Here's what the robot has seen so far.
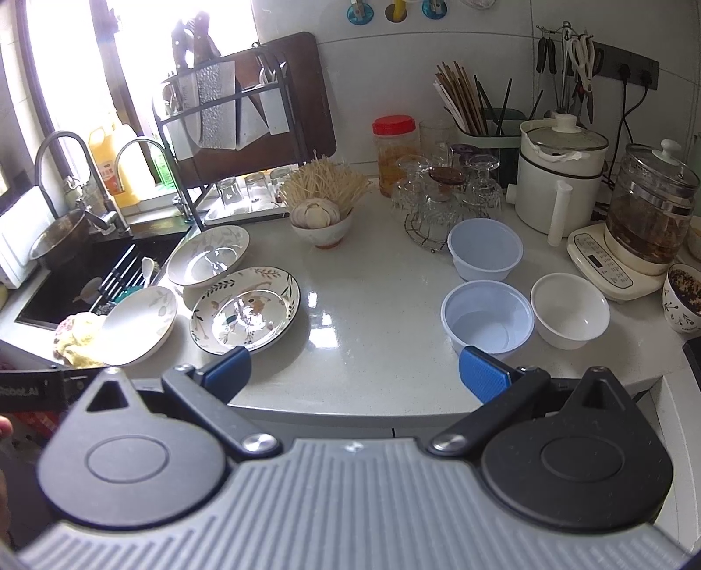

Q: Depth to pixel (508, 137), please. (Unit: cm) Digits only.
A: 56.1
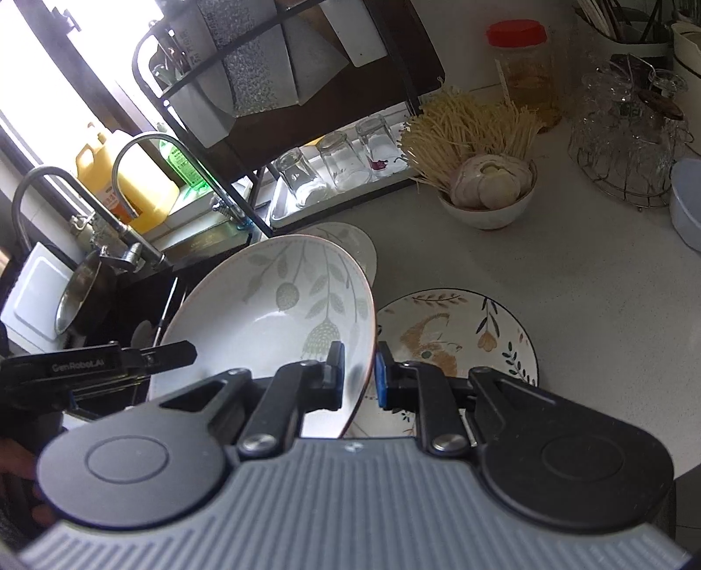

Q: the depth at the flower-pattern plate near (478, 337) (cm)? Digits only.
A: 27.9
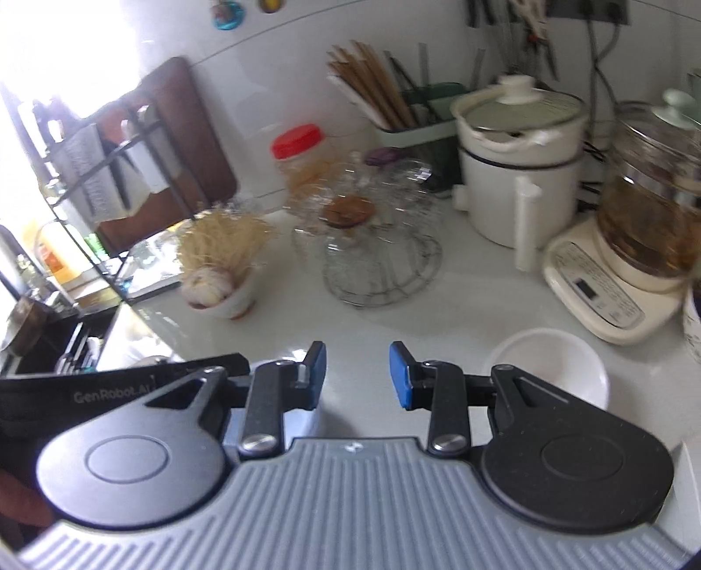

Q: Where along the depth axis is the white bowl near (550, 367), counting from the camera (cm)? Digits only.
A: 26.7
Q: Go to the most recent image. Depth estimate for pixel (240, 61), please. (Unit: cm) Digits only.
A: 44.6
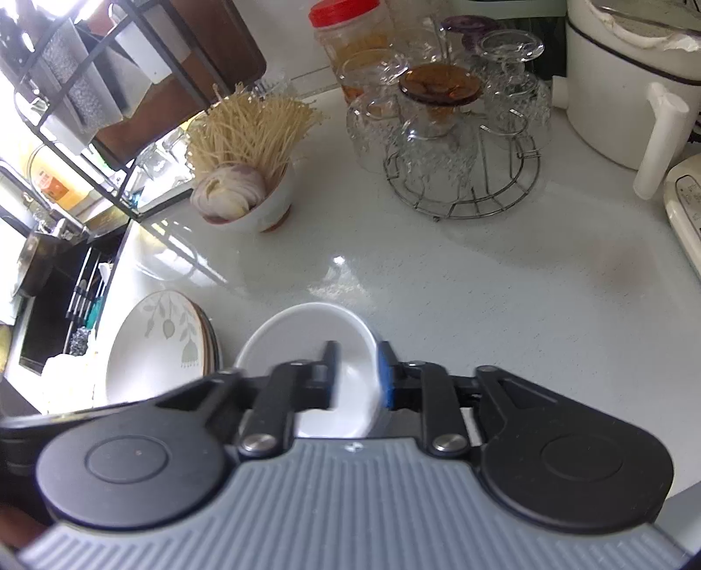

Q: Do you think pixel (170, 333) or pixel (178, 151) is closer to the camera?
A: pixel (170, 333)
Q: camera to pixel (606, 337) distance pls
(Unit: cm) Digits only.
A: 19.6
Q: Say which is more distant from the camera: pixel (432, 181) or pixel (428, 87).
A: pixel (432, 181)
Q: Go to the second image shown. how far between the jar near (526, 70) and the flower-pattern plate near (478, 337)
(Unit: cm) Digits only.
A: 37.6
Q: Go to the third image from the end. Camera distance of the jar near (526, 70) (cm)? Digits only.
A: 35.0
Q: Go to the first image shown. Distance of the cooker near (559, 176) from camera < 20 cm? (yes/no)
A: no
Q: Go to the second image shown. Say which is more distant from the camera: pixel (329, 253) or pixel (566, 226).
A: pixel (566, 226)
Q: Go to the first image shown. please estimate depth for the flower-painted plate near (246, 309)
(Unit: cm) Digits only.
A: 48.8
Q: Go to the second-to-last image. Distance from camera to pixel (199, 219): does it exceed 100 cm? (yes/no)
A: no
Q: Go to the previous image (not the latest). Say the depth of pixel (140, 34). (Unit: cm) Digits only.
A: 37.3
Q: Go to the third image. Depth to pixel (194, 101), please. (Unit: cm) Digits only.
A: 45.3
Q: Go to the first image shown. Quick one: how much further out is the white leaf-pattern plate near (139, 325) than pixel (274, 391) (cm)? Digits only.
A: 11.9
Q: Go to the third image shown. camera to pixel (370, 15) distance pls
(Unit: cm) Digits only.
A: 40.7
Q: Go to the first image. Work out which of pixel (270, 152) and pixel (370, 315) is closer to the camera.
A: pixel (370, 315)
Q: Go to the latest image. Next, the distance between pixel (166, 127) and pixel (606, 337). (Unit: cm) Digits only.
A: 63.2
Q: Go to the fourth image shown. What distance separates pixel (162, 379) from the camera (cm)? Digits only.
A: 29.8
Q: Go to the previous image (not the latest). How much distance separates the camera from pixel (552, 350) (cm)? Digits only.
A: 26.3
